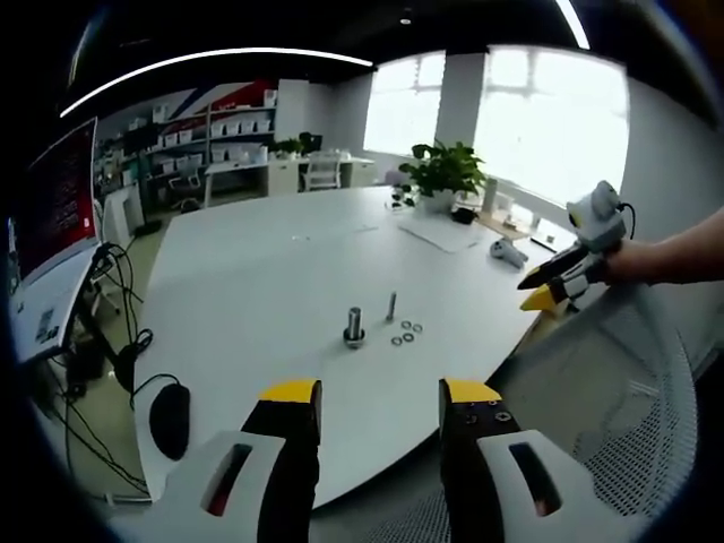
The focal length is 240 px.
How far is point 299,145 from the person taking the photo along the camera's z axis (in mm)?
3344

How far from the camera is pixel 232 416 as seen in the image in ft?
0.760

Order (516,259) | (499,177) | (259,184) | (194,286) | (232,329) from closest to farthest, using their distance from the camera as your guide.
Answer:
(232,329)
(194,286)
(516,259)
(499,177)
(259,184)

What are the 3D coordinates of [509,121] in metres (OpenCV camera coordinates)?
(1.539, -1.738, 1.972)

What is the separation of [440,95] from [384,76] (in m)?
1.668

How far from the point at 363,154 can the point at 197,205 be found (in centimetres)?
333.1

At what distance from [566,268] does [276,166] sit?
3.462 metres

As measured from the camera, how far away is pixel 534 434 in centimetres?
5.1

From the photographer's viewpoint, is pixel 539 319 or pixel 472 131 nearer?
pixel 539 319

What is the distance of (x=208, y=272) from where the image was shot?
49.7 cm

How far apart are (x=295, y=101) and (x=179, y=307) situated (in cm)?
579.4

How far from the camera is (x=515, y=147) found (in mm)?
2052

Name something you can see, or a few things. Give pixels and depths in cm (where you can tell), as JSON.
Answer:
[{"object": "white table", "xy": [260, 283], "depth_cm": 49.0}, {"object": "potted plant", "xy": [444, 175], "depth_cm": 105.8}, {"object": "black mouse", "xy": [171, 419]}]

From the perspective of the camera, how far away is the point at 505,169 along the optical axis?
7.400ft

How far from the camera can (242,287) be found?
0.465 m

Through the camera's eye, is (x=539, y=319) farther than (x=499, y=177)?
No

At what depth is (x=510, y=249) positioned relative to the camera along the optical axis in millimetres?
724

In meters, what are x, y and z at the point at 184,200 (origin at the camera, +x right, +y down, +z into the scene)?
(-3.517, -1.381, 3.262)
